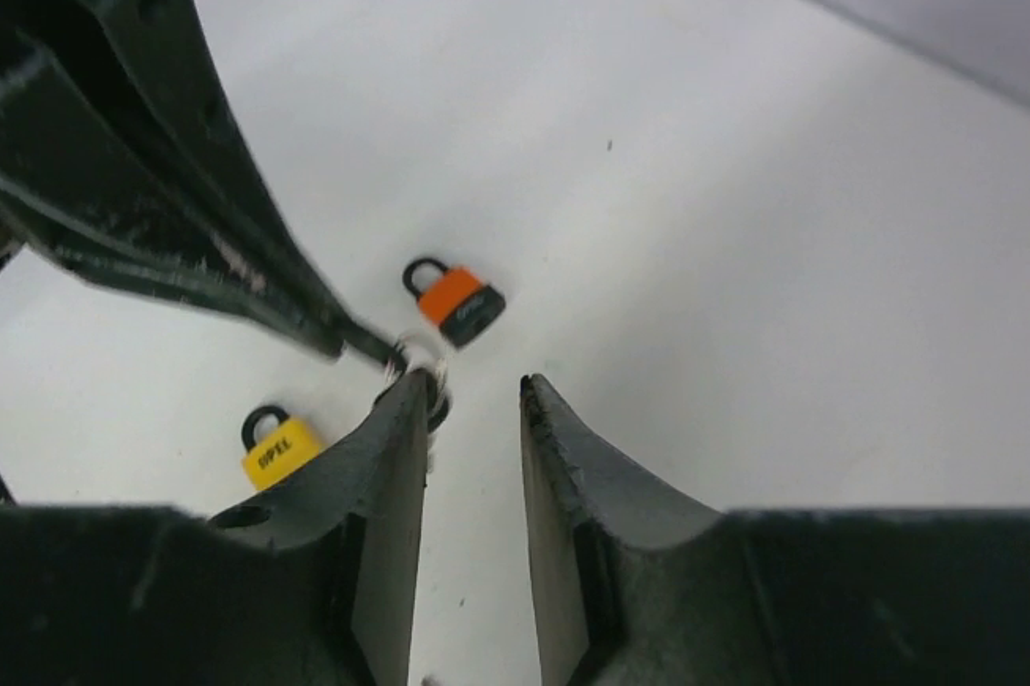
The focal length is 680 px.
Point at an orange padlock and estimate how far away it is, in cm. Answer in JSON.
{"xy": [461, 303], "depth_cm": 44.3}
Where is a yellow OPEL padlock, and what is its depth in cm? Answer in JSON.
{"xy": [289, 445], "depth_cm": 40.6}
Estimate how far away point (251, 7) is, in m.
0.634
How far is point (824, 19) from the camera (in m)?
0.559
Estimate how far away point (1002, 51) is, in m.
0.516
